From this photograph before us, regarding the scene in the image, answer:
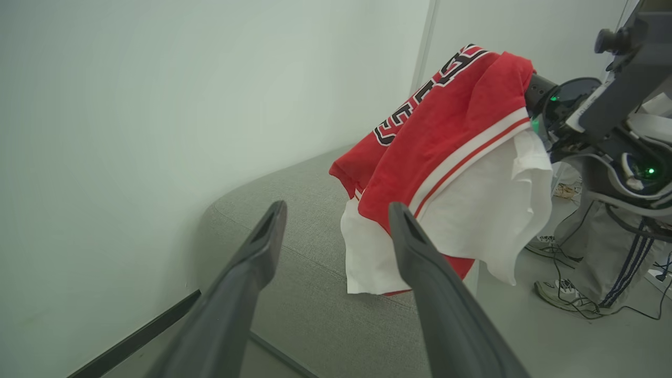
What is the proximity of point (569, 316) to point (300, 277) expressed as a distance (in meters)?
0.940

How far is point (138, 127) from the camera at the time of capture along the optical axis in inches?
15.48

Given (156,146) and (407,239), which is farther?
(156,146)

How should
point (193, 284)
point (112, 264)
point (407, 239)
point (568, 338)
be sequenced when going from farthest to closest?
1. point (568, 338)
2. point (193, 284)
3. point (112, 264)
4. point (407, 239)

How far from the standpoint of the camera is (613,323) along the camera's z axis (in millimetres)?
775

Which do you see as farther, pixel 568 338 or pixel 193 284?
pixel 568 338

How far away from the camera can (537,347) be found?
0.685 meters

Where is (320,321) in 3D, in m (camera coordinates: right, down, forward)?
(-0.024, 0.216, 0.398)

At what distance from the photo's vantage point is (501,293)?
0.852m

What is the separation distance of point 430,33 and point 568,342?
1.348 metres

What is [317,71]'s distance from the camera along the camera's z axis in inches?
28.60

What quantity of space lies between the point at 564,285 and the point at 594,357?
224 millimetres

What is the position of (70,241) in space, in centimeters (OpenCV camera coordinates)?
(-39.4, 8.6, 36.0)

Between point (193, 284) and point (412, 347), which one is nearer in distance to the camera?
point (412, 347)

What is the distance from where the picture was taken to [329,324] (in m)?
0.390

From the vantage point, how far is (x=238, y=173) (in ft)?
2.008

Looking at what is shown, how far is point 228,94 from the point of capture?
1.687ft

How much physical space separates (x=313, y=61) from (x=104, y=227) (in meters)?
0.591

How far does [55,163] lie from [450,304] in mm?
476

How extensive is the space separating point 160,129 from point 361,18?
28.06 inches

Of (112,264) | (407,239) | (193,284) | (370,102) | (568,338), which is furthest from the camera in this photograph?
(370,102)

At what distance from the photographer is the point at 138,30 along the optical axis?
0.348 m

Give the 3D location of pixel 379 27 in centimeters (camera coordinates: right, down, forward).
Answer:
(16.3, -58.8, 95.5)
